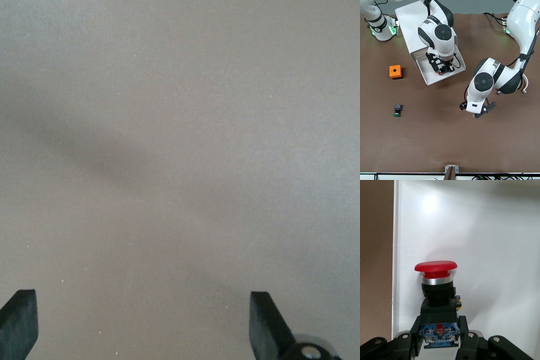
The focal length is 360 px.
For this image, determine the depth of the spot at [45, 96]. In centimetres, please. No need to be exact. Answer in a sentence.
From the viewpoint of this photo, the spot at [45, 96] is 28 centimetres away.
I'd like the distance from the camera to the spot at [157, 53]. In centimetres, please. No need to be exact. Answer in a sentence.
The distance from the camera to the spot at [157, 53] comes out to 28 centimetres.
Looking at this photo, what's the depth of the spot at [96, 134], in centimetres? No need to be exact. Answer in a sentence.
From where the picture was taken, the spot at [96, 134] is about 29 centimetres away.
Could you estimate how far the spot at [311, 82] is from the camera, in centimetres? No need to be exact. Answer in a sentence.
The spot at [311, 82] lies at roughly 28 centimetres from the camera.
How far is the spot at [96, 134] from the spot at [158, 192], in centimetres? No need to be exact. Answer in a sentence.
A string stretched from the spot at [96, 134] to the spot at [158, 192] would measure 7 centimetres.
I want to know how far the spot at [321, 93] is from the spot at [45, 96]. In centimetres, please. No need to be exact. Reply in plain English.
Straight-line distance, the spot at [321, 93] to the spot at [45, 96]: 22 centimetres.
What's the depth of the spot at [237, 6] in this frame, in centimetres? No need to be exact. Answer in a sentence.
Measured from the camera, the spot at [237, 6] is 27 centimetres away.
From where this photo was taken, how far away is the spot at [321, 93], in centimetres? No need to be exact. Answer in a sentence.
The camera is separated from the spot at [321, 93] by 29 centimetres.
